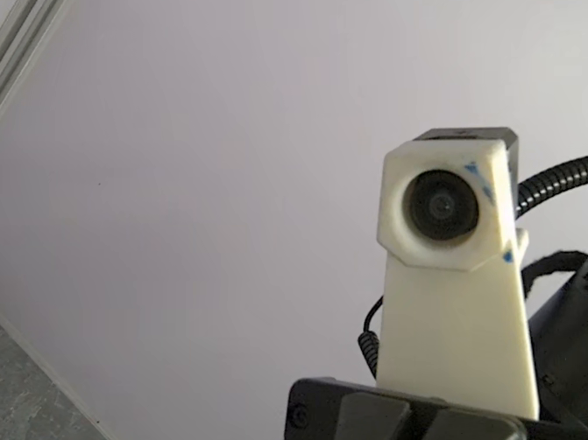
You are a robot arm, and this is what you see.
Calculate the distance from the point at (131, 34) to the point at (76, 123). [centimeters] Just the number. Answer: 12.5
Tell me the distance from the camera to the point at (422, 381). [centimeters] Just the number. Answer: 17.5
How far apart, point to point, are the point at (134, 347) and the point at (279, 73) in centimeters? Just the number. Answer: 36.5
Let me know whether the point at (208, 307) is farther from the camera than 30 centimetres. Answer yes or no. Answer: Yes.
Give me the depth of the point at (435, 19). [centimeters] Just the number. Answer: 65.6
I'd like the distance from the camera to the point at (134, 347). [centimeters] Just the number. Answer: 73.9
